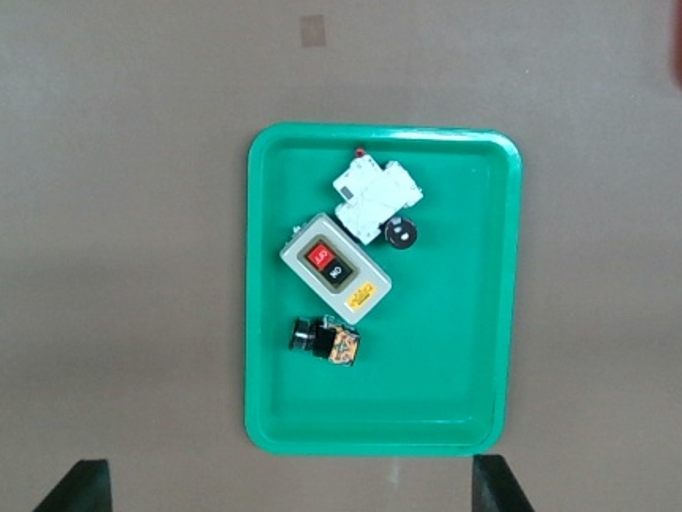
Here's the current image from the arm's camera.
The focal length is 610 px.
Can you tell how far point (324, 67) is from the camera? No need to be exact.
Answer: 0.59 m
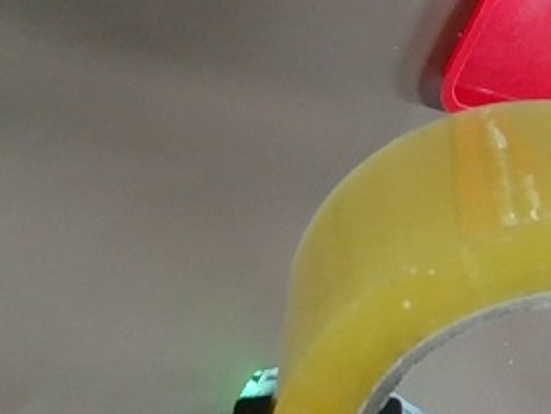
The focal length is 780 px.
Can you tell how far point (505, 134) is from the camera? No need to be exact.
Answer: 0.14 m
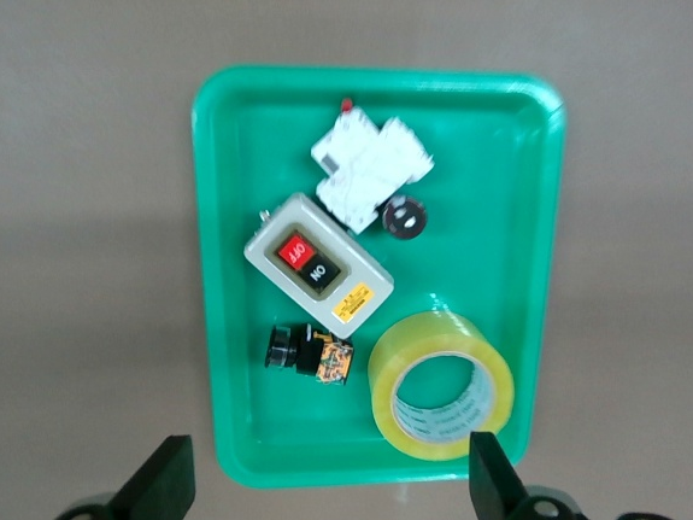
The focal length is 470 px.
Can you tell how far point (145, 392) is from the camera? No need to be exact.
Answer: 0.39 m
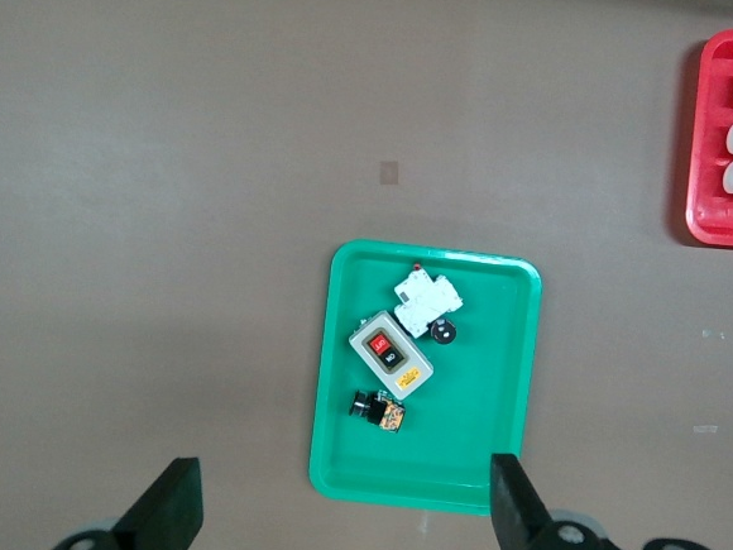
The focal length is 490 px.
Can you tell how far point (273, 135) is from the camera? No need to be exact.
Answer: 0.62 m
